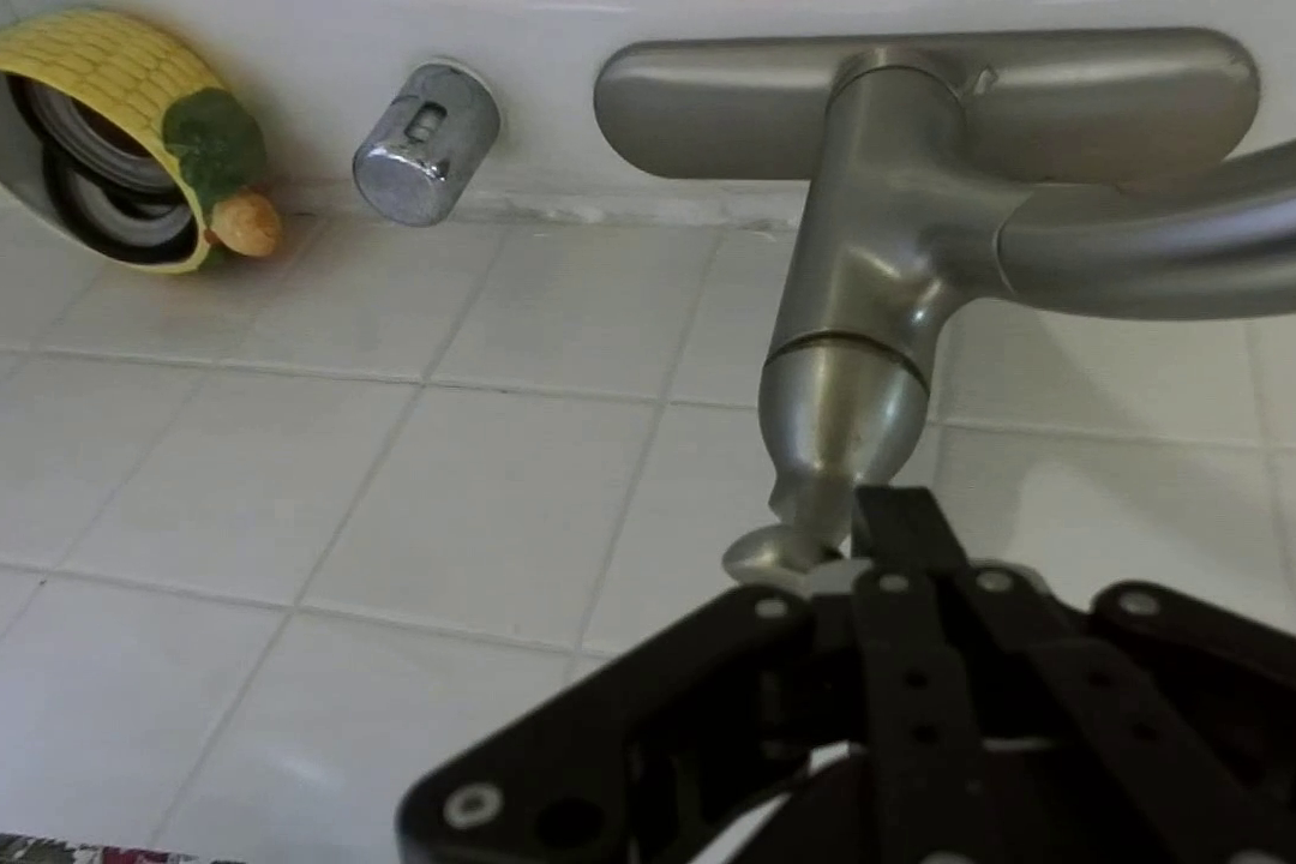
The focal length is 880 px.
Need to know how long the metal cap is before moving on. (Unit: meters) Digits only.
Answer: 0.075
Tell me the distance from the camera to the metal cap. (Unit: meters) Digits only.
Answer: 0.361
